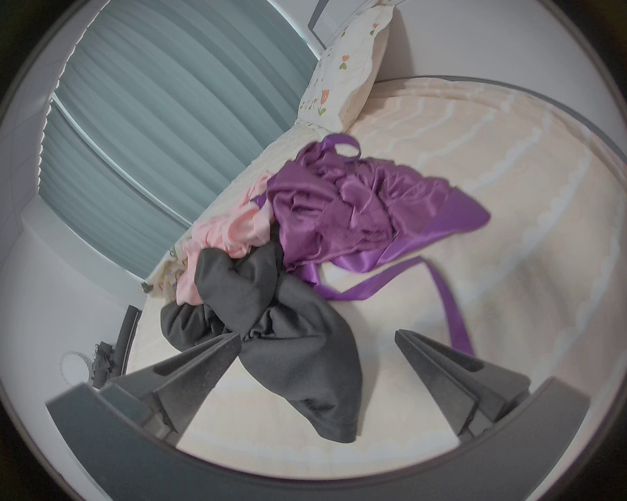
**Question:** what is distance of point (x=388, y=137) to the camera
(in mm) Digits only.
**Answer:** 249

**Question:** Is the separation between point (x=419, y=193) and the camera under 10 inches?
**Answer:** Yes.

